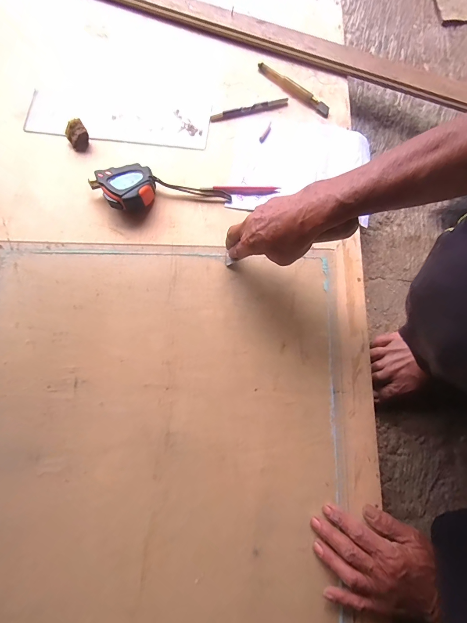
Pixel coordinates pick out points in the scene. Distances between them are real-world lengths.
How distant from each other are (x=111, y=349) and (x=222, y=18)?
0.641 m

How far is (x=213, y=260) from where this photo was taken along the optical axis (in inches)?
19.51

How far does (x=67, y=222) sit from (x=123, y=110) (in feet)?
0.739

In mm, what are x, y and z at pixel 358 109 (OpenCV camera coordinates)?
(247, -399, 615)

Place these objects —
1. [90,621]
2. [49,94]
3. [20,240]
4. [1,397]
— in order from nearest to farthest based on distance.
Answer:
[90,621], [1,397], [20,240], [49,94]

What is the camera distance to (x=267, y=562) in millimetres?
400

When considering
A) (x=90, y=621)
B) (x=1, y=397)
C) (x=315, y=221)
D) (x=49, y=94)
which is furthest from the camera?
(x=49, y=94)

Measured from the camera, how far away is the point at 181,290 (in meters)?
0.487

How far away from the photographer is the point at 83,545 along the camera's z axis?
0.402 metres

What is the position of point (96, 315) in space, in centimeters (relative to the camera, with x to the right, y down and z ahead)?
(-20.9, 0.6, 47.5)

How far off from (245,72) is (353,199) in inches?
16.66

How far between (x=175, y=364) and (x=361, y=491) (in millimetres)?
308

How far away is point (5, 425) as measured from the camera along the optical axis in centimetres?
44.0

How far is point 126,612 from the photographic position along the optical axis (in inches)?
15.27

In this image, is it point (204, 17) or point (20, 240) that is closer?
point (20, 240)

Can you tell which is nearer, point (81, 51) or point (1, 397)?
point (1, 397)

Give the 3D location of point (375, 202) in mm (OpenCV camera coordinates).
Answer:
(146, -112, 320)

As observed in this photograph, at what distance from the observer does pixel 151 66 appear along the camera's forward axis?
0.580 m

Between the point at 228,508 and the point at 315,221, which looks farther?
the point at 228,508

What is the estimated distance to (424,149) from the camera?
293mm

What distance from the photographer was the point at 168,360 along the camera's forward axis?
462mm

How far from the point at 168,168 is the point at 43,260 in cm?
25.6

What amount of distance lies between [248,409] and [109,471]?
8.12 inches
